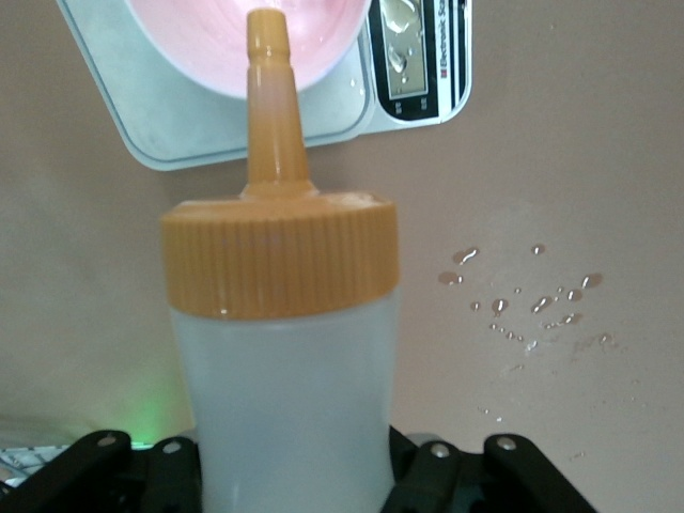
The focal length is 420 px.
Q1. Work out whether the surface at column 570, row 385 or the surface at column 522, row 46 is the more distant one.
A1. My answer is the surface at column 570, row 385.

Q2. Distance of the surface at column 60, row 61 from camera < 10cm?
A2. no

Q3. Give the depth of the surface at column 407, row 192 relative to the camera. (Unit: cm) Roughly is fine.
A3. I'd estimate 29cm.

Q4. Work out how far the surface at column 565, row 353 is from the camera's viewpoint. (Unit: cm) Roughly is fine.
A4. That's 36cm.

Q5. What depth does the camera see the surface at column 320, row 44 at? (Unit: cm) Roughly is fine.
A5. Somewhere near 16cm.

